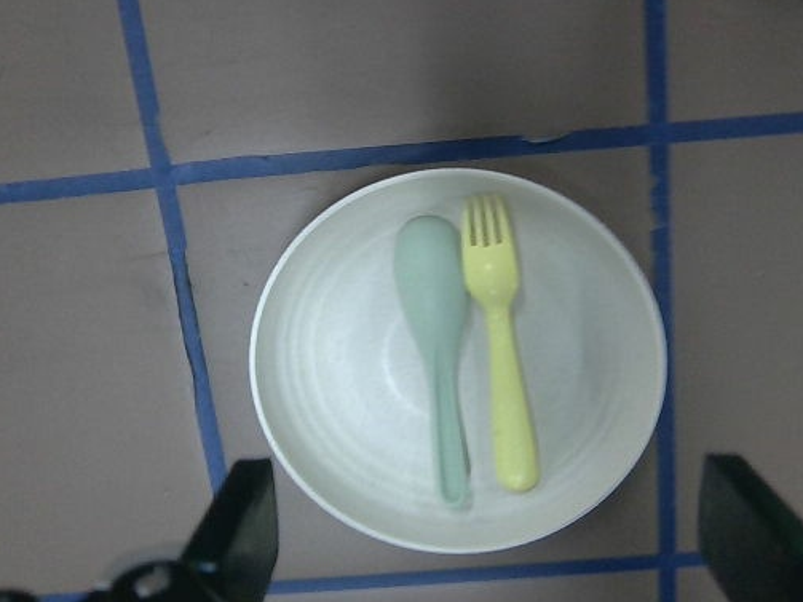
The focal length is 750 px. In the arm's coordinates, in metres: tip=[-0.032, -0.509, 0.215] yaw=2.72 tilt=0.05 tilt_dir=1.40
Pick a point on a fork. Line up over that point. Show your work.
Fork: at (489, 249)
Where the gripper would land: (460, 270)
Offset right in the image ≈ 0.013 m
Offset up in the image ≈ 0.010 m
Image right, in the arm's axes = (cos(yaw), sin(yaw)) = (cos(2.72), sin(2.72)) = (-0.912, 0.409)
Image up, in the arm's axes = (-sin(yaw), cos(yaw)) = (-0.409, -0.912)
Move = offset right * image right + offset up * image up = 0.013 * (-0.912, 0.409) + 0.010 * (-0.409, -0.912) = (-0.016, -0.004) m
New position = tip + move = (-0.032, -0.509) + (-0.016, -0.004) = (-0.048, -0.513) m
Length of the move = sqrt((-0.016)^2 + (-0.004)^2) = 0.016 m
Lined up to begin with (within 0.02 m)? 0.016 < 0.02, so yes
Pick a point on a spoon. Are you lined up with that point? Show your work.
Spoon: at (428, 270)
Where the gripper would land: (460, 270)
Offset right in the image ≈ -0.016 m
Offset up in the image ≈ -0.002 m
Image right, in the arm's axes = (cos(yaw), sin(yaw)) = (cos(2.72), sin(2.72)) = (-0.912, 0.409)
Image up, in the arm's axes = (-sin(yaw), cos(yaw)) = (-0.409, -0.912)
Move = offset right * image right + offset up * image up = -0.016 * (-0.912, 0.409) + (-0.002) * (-0.409, -0.912) = (0.015, -0.005) m
New position = tip + move = (-0.032, -0.509) + (0.015, -0.005) = (-0.017, -0.514) m
Length of the move = sqrt(0.015^2 + (-0.005)^2) = 0.016 m
Lined up (within 0.02 m)? 0.016 < 0.02, so yes
